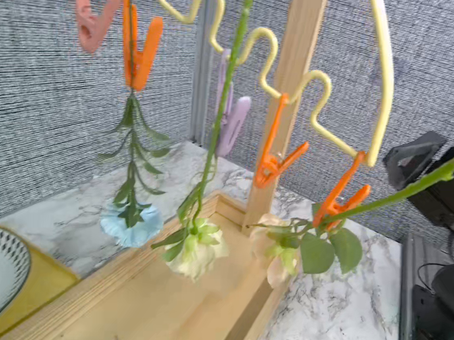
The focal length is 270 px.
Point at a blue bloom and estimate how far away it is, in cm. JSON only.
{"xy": [129, 237], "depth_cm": 34.9}
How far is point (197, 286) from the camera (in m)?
0.454
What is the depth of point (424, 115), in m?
0.630
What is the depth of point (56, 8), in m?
0.459
